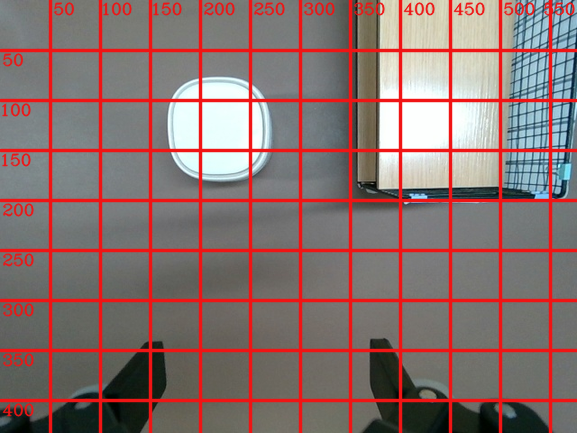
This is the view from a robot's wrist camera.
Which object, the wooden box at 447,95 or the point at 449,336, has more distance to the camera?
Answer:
Ranking the wooden box at 447,95 and the point at 449,336 by depth, the farther comes out as the point at 449,336.
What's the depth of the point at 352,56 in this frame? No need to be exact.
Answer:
The distance from the camera to the point at 352,56 is 556 millimeters.
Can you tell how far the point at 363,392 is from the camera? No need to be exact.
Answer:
The point at 363,392 lies at roughly 641 millimeters from the camera.
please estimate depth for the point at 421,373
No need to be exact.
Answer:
Seen from the camera, the point at 421,373 lies at a depth of 634 millimeters.
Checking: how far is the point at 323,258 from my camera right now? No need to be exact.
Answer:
From where the picture was taken, the point at 323,258 is about 606 millimeters away.
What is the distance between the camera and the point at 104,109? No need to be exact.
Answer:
Along the camera's viewing axis, the point at 104,109 is 575 millimeters out.
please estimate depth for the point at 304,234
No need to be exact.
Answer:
The estimated depth of the point at 304,234 from the camera is 600 millimeters.
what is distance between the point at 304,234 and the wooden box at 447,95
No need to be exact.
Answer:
Straight-line distance, the point at 304,234 to the wooden box at 447,95: 306 millimeters.
